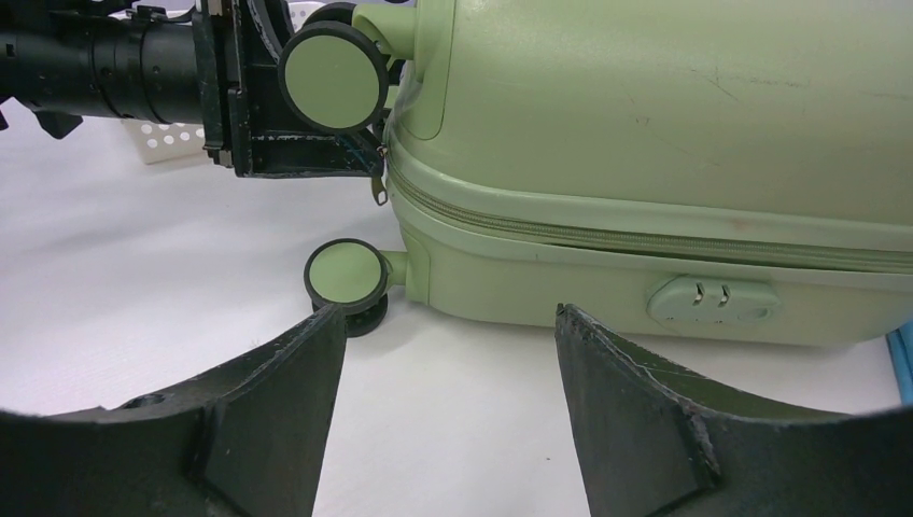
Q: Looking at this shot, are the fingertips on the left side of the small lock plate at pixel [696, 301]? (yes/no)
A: Yes
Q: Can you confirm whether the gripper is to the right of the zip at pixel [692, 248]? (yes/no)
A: No
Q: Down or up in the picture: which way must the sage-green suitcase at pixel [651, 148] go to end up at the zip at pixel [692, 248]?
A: Down
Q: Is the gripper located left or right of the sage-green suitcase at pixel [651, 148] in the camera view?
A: Left
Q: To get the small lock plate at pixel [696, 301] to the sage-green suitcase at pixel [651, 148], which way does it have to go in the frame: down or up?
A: Up
